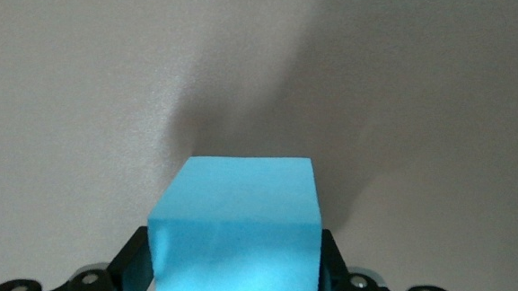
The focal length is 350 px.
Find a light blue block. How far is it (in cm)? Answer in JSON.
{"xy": [233, 225], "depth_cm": 12.0}
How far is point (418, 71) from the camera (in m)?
0.16
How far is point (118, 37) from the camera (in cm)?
16.4
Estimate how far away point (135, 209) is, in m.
0.19
